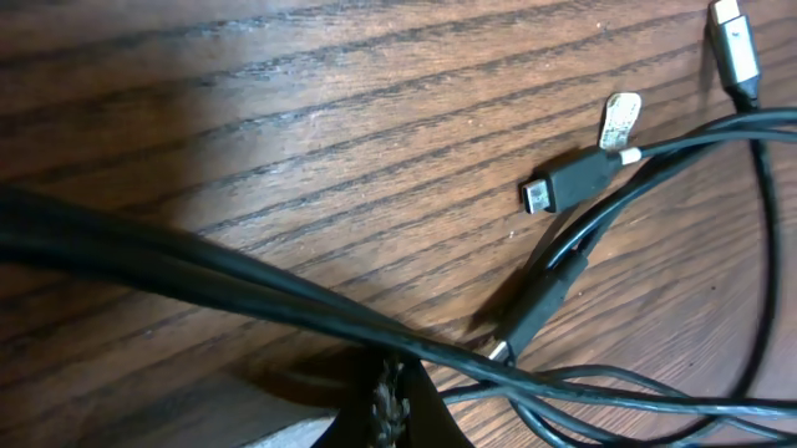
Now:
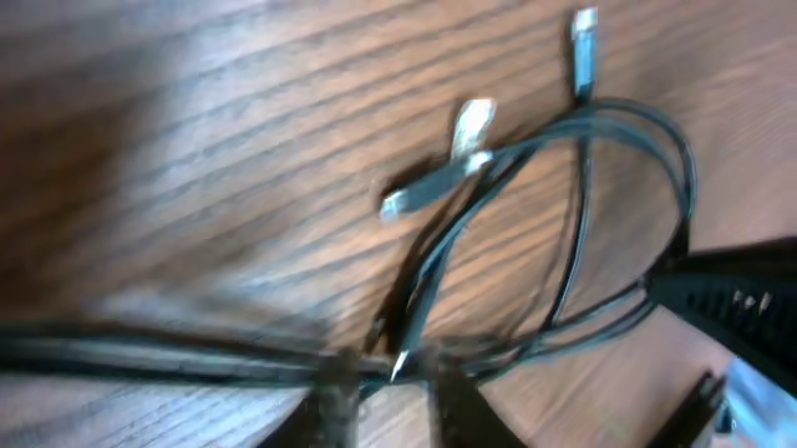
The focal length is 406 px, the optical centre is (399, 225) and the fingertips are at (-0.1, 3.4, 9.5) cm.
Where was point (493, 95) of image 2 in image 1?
[641, 93]
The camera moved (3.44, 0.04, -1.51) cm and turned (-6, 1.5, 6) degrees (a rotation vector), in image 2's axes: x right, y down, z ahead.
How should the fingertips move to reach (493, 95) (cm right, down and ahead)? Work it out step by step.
In image 1: (641, 93)
Lens distortion: small
Without the rotation = (641, 93) rotated by (6, -1.5, -6) degrees = (619, 21)
Shift in x = 619 − 493 = 126 px
Pixels from centre = 619 − 399 = 220 px
Depth = (focal length × move right − pixels from centre × move ahead) / shift = (406 × 3.44 − 220 × (-1.51)) / 126 = (1396.64 − (-332.2)) / 126 = 1728.84 / 126 = 13.7 cm
Right of the camera = (x − centre x) × depth / focal length = (493 − 399) × 13.7 / 406 = 3.2 cm
Down from the camera = (y − centre y) × depth / focal length = (95 − 225) × 13.7 / 406 = -4.4 cm
From the fingertips = (right, down, depth) − fingertips = (3.2, -4.4, 13.7) − (-0.1, 3.4, 9.5) = (3.3, -7.8, 4.2) cm
Between the fingers? no
